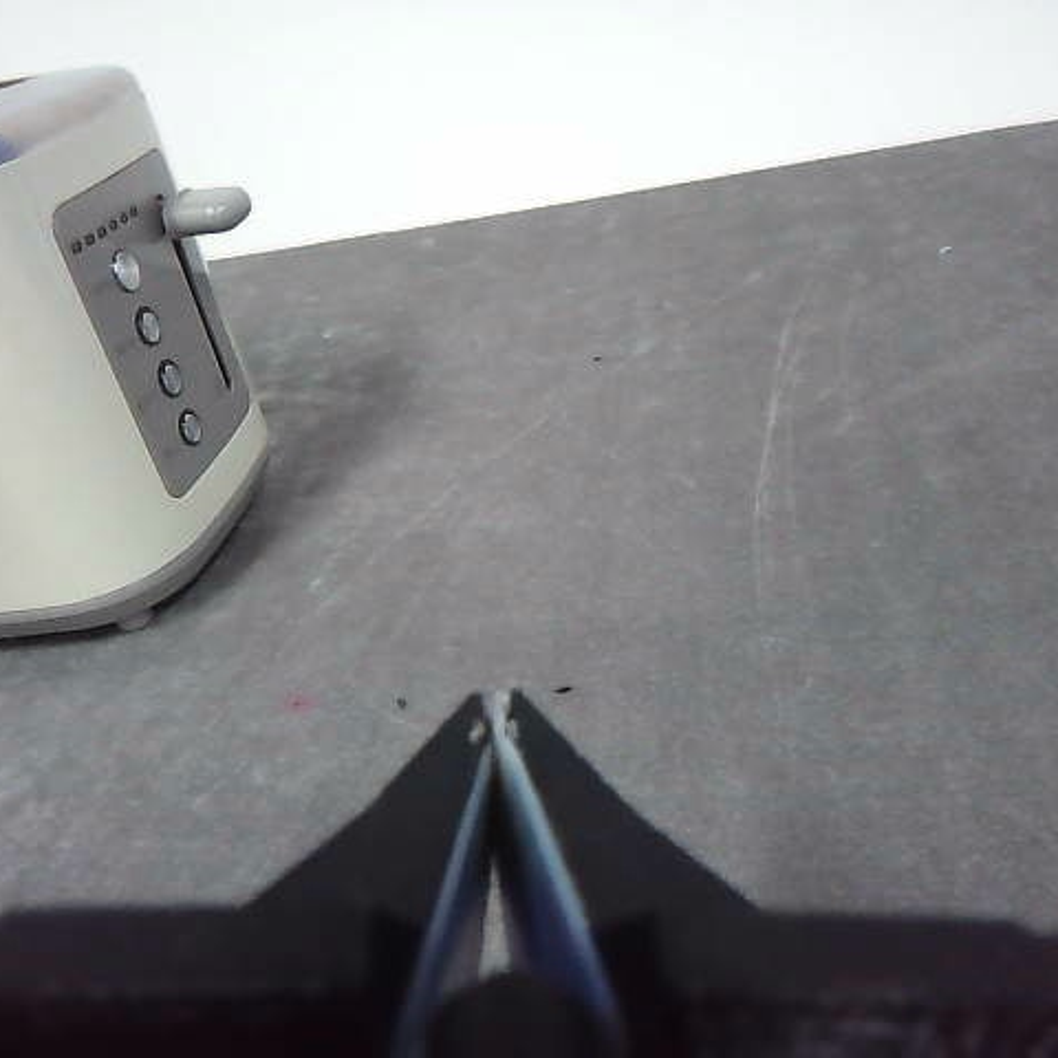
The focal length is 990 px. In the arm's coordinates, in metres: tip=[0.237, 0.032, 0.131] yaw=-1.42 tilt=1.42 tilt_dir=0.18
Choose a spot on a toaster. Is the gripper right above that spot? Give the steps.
Toaster: at (20, 439)
Going straight down, the gripper lands: below the picture
Error right in the picture ≈ -0.163 m
Error up in the picture ≈ 0.207 m
Picture right, in the arm's axes = (cos(yaw), sin(yaw)) = (cos(-1.42), sin(-1.42)) = (0.150, -0.989)
Picture up, in the arm's axes = (-sin(yaw), cos(yaw)) = (0.989, 0.150)
Move = error right · picture right + error up · picture up = -0.163 · (0.150, -0.989) + 0.207 · (0.989, 0.150) = (0.180, 0.192) m
Goal = tip + move = (0.237, 0.032) + (0.180, 0.192) = (0.417, 0.224) m
Distance to move = √(0.180² + 0.192²) = 0.263 m
Lined up (within 0.02 m)? 0.263 ≥ 0.02, so no
